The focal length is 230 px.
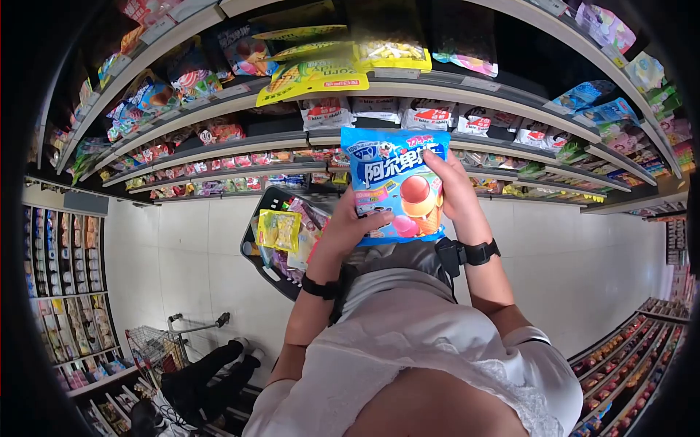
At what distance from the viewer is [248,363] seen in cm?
124.8

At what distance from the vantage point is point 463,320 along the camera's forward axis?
0.230 metres

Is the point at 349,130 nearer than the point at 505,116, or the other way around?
the point at 349,130

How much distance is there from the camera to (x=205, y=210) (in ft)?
4.588

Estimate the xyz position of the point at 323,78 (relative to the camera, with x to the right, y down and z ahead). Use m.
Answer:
(-0.061, -0.225, 0.292)

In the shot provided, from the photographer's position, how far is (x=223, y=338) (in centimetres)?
136.3

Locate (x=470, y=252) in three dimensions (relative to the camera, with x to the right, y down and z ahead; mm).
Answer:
(175, 48, 337)

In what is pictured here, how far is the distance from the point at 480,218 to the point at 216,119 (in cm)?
79.9

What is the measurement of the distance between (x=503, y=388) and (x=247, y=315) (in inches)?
65.02

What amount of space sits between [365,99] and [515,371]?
2.356 ft

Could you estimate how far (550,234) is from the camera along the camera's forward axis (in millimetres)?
1330

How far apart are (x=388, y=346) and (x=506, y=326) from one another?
0.201 metres

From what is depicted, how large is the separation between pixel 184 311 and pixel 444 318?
2101 millimetres

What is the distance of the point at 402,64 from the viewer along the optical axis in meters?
0.387

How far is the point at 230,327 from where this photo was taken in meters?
1.358

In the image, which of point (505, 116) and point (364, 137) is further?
point (505, 116)

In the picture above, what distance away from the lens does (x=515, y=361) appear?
0.156 m

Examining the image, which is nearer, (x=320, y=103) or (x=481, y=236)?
(x=481, y=236)

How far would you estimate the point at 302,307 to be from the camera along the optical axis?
35.8 cm

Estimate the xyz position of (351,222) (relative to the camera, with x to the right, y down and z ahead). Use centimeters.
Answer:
(-1.7, -0.1, 32.1)

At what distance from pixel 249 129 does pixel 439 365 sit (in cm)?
84.6
